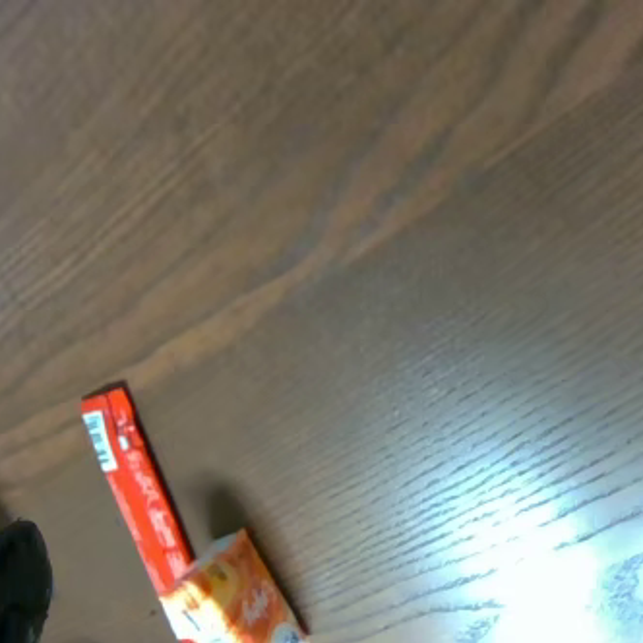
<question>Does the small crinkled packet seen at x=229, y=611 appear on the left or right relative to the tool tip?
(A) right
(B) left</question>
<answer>B</answer>
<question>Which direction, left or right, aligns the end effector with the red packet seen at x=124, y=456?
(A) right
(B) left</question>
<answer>B</answer>
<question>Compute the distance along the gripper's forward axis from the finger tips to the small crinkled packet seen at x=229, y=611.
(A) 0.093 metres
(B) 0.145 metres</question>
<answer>B</answer>
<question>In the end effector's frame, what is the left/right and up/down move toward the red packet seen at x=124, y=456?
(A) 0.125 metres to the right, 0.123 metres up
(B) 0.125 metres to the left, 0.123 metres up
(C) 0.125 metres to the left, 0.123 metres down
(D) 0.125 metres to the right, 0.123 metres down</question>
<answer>C</answer>
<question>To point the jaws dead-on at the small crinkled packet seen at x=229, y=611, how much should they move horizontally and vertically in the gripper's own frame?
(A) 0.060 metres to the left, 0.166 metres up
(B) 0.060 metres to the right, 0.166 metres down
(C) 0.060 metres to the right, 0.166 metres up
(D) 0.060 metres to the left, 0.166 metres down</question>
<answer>D</answer>
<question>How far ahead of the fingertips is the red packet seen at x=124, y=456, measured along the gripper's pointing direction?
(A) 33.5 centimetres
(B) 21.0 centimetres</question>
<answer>B</answer>
